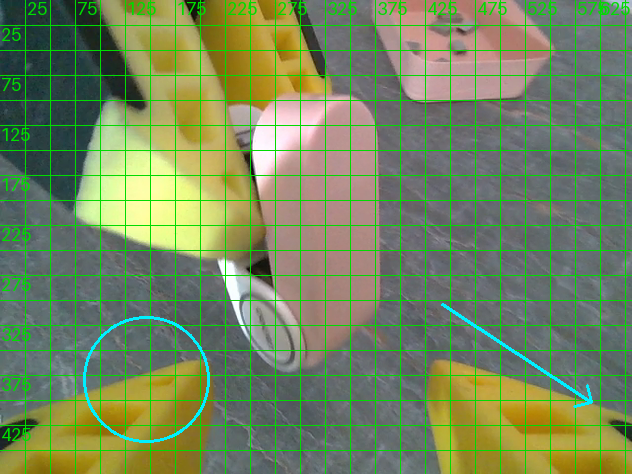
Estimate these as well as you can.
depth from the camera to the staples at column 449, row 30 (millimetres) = 417
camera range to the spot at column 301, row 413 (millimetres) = 198
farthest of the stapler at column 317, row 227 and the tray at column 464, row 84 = tray
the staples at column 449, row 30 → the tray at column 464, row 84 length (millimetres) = 124
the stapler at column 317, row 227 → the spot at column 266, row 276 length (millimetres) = 24
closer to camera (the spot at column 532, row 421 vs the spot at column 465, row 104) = spot at column 532, row 421
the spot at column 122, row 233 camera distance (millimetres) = 81
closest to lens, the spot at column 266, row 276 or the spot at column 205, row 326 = spot at column 266, row 276
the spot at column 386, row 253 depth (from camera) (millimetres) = 257
